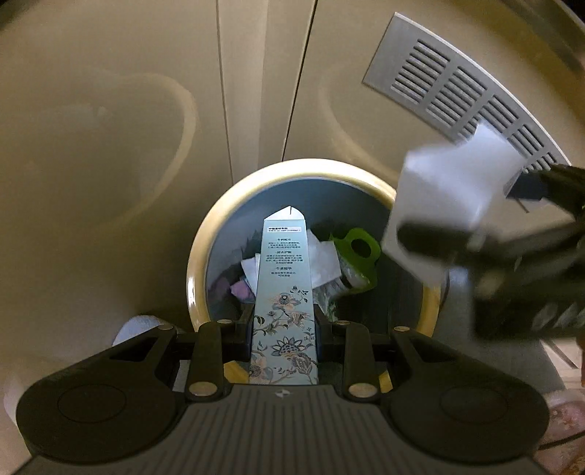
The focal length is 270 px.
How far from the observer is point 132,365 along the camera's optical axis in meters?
0.06

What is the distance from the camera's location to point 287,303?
0.402ft

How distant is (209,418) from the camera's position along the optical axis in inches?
1.95

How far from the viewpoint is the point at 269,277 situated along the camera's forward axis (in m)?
0.14

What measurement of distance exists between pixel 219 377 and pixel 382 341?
6.0 centimetres

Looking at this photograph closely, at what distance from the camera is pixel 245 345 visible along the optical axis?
100mm

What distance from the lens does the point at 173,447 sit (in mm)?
39

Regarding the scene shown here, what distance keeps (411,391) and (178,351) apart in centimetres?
7.8

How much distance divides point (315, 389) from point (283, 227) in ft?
0.39

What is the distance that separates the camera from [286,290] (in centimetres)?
12.9

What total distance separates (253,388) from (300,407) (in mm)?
13

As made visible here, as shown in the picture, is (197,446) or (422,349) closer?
(197,446)

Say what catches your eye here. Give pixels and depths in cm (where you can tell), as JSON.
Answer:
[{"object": "long light-blue floral carton", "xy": [283, 292], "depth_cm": 12.8}, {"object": "white box", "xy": [450, 197]}, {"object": "grey vent grille", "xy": [461, 88]}]

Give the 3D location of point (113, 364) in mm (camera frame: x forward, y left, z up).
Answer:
(62, 50, -35)

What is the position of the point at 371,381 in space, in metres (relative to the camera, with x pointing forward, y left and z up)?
(0.063, -0.023, -0.037)

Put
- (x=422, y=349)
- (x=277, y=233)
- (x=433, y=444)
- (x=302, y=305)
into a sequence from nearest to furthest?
(x=433, y=444) < (x=422, y=349) < (x=302, y=305) < (x=277, y=233)

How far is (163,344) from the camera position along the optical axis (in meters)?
0.08
